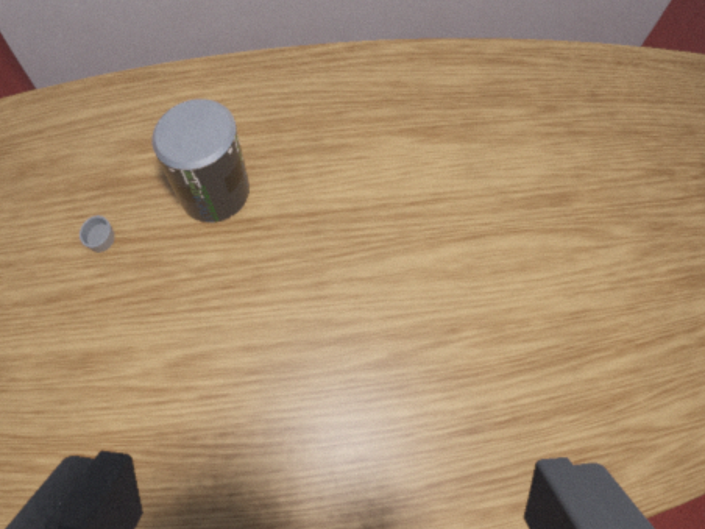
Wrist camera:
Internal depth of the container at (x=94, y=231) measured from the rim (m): 0.013
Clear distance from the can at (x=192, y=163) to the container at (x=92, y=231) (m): 0.075
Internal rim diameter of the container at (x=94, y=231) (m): 0.030
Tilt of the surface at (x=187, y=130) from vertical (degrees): 90
